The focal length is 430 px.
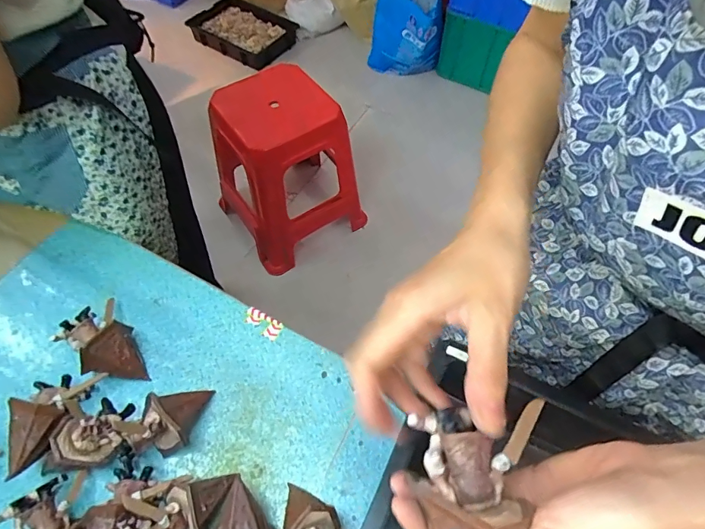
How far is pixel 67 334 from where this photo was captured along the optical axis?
0.466 meters

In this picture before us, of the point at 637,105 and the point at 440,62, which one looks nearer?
the point at 637,105

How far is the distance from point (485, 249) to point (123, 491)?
1.326ft

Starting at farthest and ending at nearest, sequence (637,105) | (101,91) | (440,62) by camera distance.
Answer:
(440,62) > (101,91) > (637,105)

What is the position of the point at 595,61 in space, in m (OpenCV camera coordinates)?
(0.128, -0.107, 0.227)

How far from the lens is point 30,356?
0.496 meters

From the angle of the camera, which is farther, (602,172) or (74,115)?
(74,115)

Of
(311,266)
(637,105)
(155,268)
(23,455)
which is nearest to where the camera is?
(637,105)

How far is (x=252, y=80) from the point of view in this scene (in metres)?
1.108

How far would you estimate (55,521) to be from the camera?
0.386 meters

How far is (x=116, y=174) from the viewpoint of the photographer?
0.533 metres

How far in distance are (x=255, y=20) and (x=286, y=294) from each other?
123.5cm

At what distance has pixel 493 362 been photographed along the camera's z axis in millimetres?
208

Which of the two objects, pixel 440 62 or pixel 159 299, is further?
pixel 440 62

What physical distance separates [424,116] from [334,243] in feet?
2.308

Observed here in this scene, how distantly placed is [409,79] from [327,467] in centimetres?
161.3

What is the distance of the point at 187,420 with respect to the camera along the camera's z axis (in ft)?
1.451

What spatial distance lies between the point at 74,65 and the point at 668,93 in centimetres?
53.8

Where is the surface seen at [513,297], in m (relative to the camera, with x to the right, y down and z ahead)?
(0.083, 0.017, 0.222)

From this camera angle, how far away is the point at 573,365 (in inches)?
17.10

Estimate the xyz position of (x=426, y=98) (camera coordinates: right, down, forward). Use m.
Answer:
(0.298, -0.667, 1.724)

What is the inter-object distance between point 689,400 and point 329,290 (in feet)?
3.547

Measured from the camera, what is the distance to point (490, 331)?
216 millimetres
